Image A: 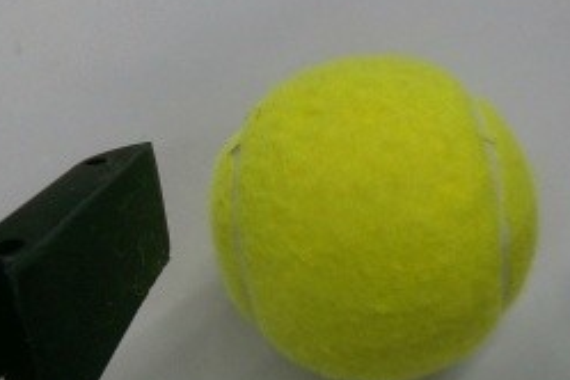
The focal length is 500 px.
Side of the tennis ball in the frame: right.
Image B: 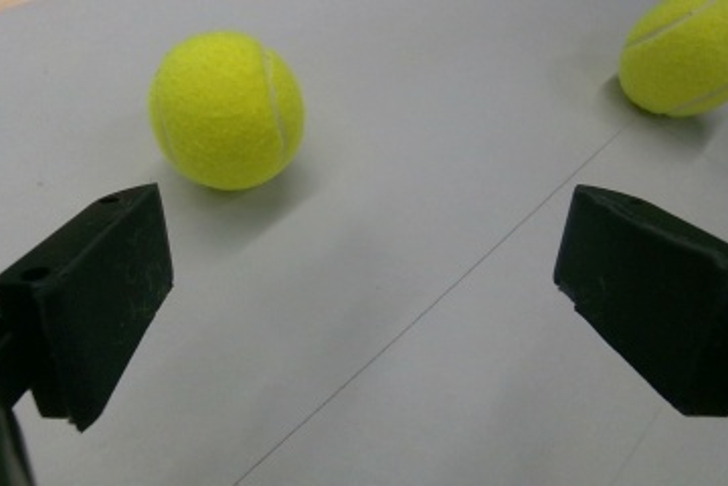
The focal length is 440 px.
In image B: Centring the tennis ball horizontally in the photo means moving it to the right.
